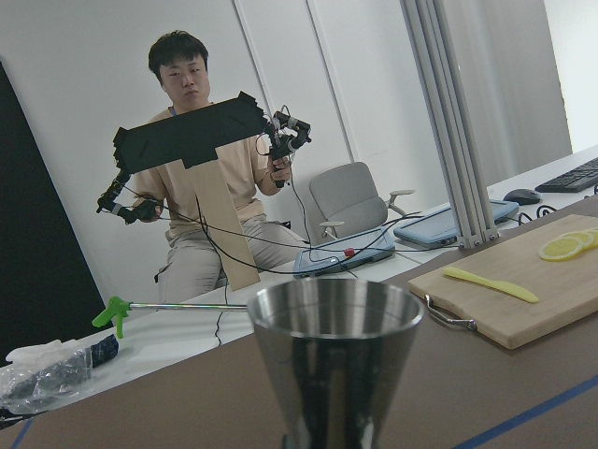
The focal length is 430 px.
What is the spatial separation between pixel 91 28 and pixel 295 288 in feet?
8.256

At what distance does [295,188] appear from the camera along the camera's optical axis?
105.52 inches

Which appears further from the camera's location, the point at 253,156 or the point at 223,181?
the point at 253,156

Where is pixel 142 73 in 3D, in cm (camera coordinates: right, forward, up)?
(-85.1, 235.6, 83.2)

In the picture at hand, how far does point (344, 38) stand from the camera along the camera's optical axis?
8.698 feet

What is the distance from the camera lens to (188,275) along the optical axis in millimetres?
1549

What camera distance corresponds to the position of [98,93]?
2308 millimetres

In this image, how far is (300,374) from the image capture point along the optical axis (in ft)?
0.677

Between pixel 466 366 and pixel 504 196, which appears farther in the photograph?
pixel 504 196

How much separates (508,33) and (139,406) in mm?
2661

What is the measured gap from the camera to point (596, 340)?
1.461ft

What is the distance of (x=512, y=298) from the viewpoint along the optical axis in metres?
0.543

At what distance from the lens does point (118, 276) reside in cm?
242.7

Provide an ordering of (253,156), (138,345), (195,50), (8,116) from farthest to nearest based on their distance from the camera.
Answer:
(8,116) > (253,156) > (195,50) > (138,345)

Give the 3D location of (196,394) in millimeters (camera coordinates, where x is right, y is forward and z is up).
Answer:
(-139, 589, -227)

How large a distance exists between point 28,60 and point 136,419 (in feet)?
7.481

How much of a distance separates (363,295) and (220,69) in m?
2.445

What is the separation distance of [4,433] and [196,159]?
80.0 centimetres

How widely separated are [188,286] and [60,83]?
1.472 m

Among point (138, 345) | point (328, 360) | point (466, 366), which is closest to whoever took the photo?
point (328, 360)

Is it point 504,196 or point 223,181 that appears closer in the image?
point 223,181

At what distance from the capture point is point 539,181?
4.776 feet

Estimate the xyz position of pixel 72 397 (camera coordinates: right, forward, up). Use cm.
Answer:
(-46.4, 88.6, -34.8)
